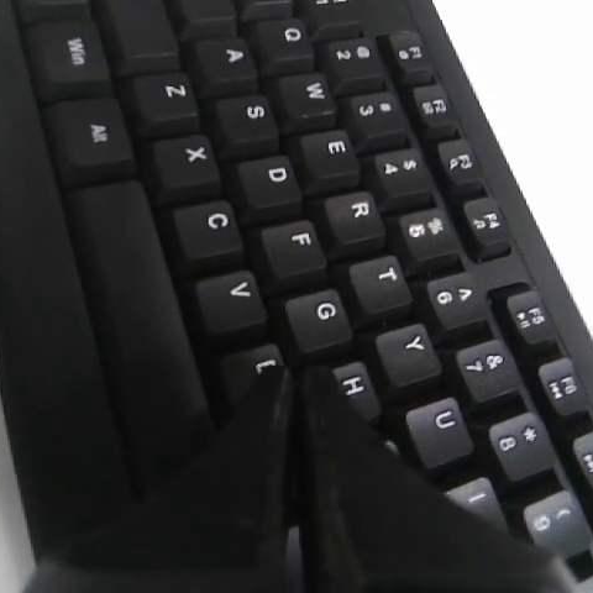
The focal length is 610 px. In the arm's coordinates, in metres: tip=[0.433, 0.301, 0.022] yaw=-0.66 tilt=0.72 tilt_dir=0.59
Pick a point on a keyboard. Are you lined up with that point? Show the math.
Keyboard: pixel (224, 190)
Spot straight below the gripper: (275, 446)
Gap right in the picture ~ -0.013 m
Gap up in the picture ~ 0.063 m
Picture right, in the arm's axes = (cos(yaw), sin(yaw)) = (cos(-0.66), sin(-0.66)) = (0.790, -0.613)
Picture up, in the arm's axes = (-sin(yaw), cos(yaw)) = (0.613, 0.790)
Move = gap right * picture right + gap up * picture up = -0.013 * (0.790, -0.613) + 0.063 * (0.613, 0.790) = (0.028, 0.058) m
New position = tip + move = (0.433, 0.301) + (0.028, 0.058) = (0.461, 0.359) m
Distance to move = sqrt(0.028**2 + 0.058**2) = 0.064 m
Lined up (within 0.02 m)? 0.064 >= 0.02, so no
